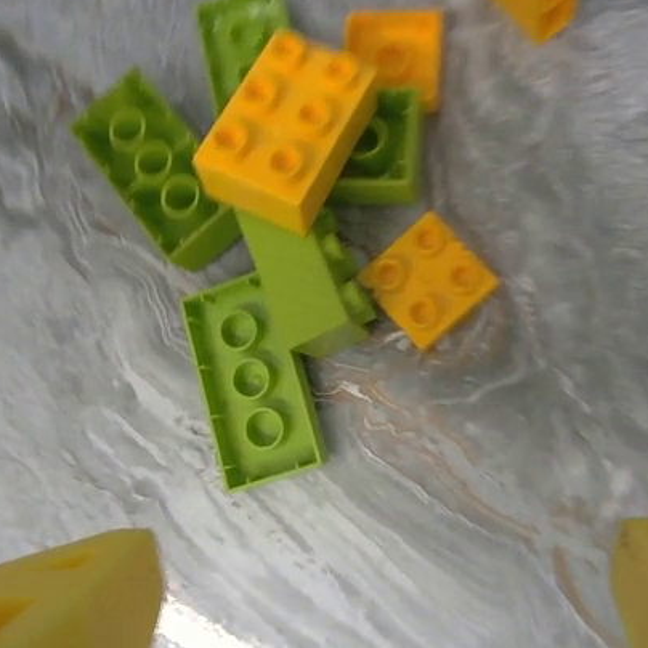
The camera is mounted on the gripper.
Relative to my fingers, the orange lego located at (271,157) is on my left.
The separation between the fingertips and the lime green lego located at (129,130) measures 6.9in.
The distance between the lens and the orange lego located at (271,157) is 6.3in.
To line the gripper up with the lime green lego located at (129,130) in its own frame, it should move 3.4in left and 1.5in up.
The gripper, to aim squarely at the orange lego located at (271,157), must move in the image up.
